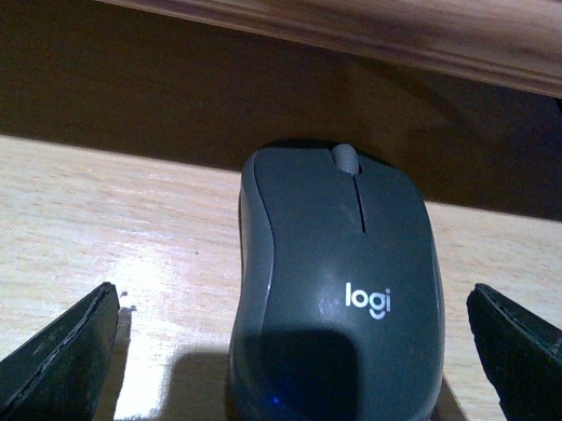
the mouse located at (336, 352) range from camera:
95 mm
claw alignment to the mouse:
right by 10 mm, down by 6 mm
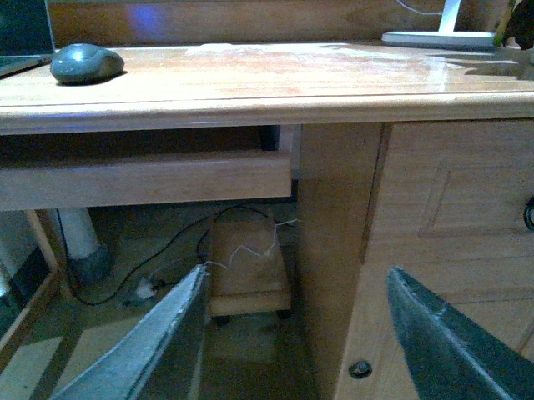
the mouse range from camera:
363 mm
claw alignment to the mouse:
left by 215 mm, up by 23 mm
